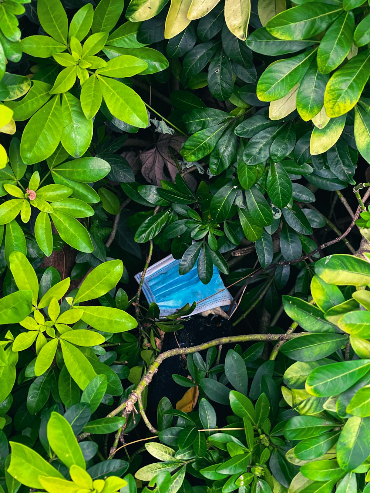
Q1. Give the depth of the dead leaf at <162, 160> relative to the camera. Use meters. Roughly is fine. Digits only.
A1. 0.93

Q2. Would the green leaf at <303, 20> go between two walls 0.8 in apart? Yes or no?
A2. no

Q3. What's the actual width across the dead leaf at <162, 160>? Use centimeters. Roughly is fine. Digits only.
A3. 9

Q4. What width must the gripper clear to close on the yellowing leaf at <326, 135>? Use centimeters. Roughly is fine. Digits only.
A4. 3

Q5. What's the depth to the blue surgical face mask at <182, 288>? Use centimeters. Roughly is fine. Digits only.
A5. 97

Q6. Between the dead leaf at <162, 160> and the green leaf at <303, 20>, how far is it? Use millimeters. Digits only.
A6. 386

